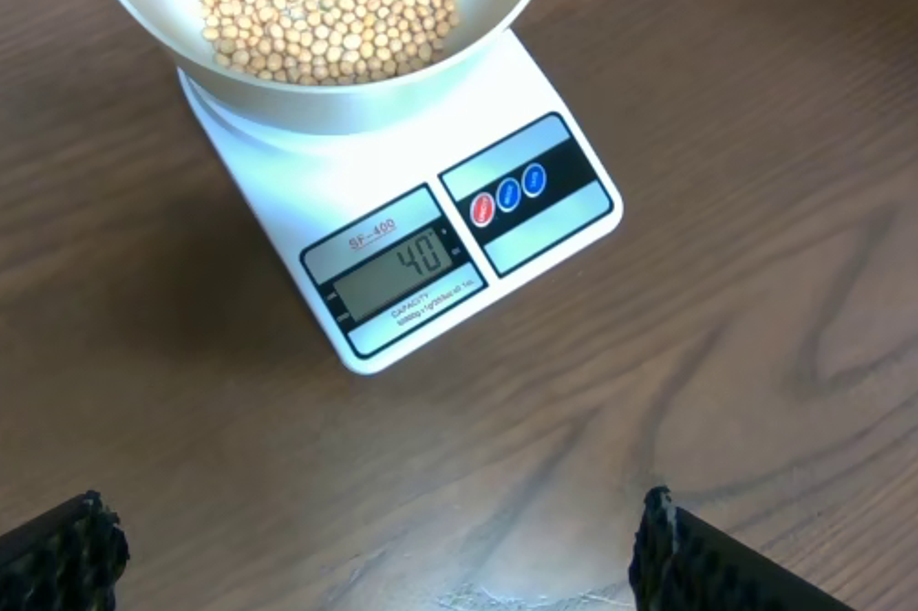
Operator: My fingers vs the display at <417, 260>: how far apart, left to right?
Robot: right: 1.6 cm
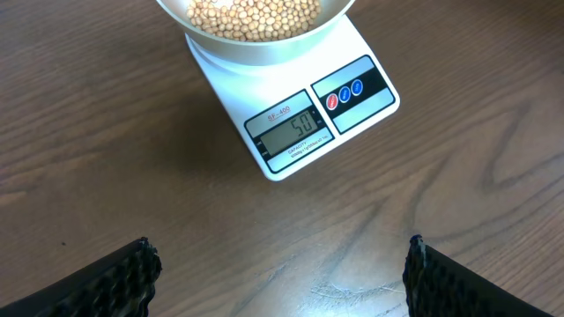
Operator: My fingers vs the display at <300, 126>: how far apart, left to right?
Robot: right: 1.6 cm
